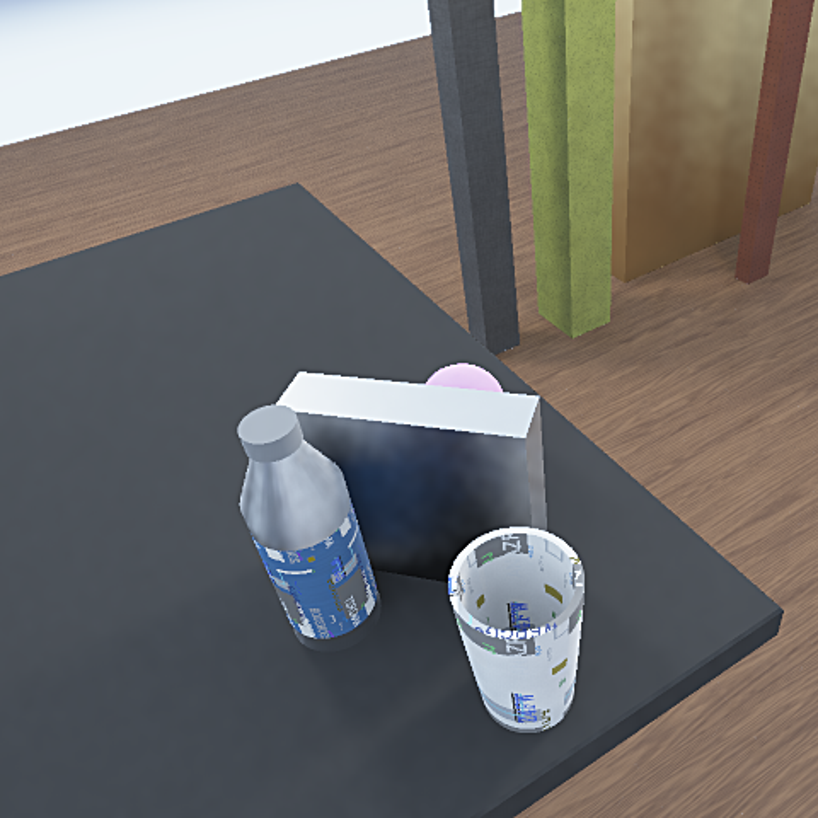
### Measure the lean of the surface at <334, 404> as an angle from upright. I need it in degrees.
90

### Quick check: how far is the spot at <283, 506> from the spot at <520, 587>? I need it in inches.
5.3

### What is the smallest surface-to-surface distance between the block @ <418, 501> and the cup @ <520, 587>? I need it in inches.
1.1

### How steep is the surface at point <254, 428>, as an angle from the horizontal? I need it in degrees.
0

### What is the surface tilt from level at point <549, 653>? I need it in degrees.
86

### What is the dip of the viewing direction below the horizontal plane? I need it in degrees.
39

